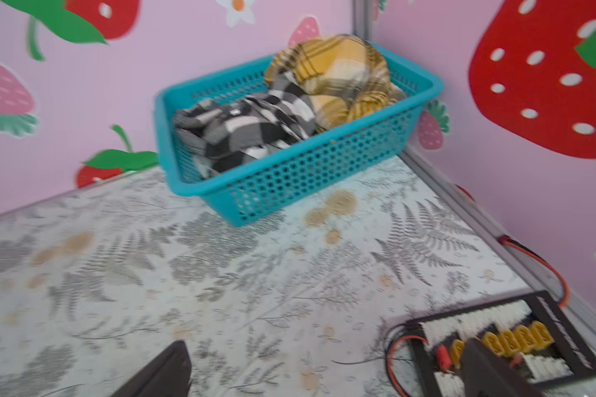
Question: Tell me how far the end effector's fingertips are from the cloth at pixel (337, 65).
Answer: 38.5 cm.

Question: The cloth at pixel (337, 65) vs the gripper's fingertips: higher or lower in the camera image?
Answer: Higher.

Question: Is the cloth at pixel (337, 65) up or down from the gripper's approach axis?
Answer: Up.

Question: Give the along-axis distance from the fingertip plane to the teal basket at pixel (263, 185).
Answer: 23.8 cm.

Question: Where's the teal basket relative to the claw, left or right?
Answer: Left.

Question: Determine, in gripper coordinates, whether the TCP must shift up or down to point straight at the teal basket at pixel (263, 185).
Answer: Down.

